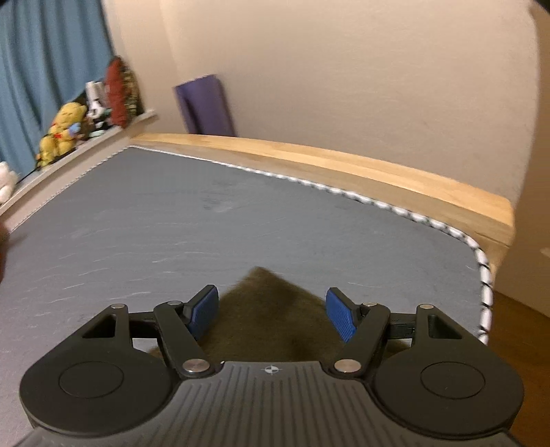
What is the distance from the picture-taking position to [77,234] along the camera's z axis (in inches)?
22.28

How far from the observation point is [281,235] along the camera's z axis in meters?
0.385

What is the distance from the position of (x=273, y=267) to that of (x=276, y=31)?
804 mm

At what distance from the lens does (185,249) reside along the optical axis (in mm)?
410

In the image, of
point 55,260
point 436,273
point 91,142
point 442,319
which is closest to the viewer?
point 442,319

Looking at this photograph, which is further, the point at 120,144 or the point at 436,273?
the point at 120,144

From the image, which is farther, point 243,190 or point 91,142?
point 91,142

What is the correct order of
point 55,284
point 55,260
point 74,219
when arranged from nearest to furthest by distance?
point 55,284
point 55,260
point 74,219

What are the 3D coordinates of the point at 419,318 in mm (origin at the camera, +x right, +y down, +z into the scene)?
(52, 31, 76)

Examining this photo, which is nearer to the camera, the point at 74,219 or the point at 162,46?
the point at 74,219

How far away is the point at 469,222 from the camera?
27.9cm

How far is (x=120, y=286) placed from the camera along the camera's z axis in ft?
1.212

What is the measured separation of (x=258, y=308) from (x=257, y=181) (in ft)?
1.007

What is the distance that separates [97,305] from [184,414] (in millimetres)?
417

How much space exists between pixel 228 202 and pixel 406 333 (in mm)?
442

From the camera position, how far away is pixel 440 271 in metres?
0.265

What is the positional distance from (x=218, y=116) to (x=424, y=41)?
87.2 centimetres

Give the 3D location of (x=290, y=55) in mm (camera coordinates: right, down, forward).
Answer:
(64, -585, 724)

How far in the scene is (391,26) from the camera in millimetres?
460

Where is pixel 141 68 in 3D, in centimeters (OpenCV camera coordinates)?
(-67.3, -83.2, 102.0)

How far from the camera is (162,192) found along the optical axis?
61.1 centimetres

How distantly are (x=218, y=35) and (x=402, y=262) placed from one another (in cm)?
109.8

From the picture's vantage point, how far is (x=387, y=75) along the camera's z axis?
56.6cm
